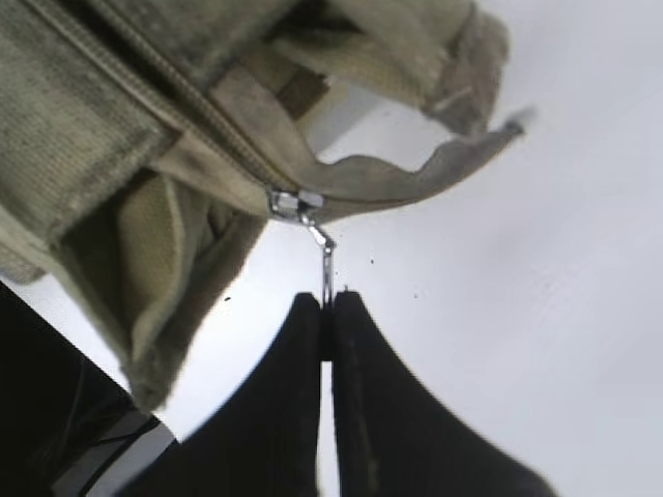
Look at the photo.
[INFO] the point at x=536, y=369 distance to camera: 11.5 in
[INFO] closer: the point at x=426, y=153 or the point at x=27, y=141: The point at x=27, y=141
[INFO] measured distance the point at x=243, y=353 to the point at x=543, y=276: 6.9 in
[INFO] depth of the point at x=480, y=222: 10.9 in
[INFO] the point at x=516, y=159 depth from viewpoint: 10.6 in
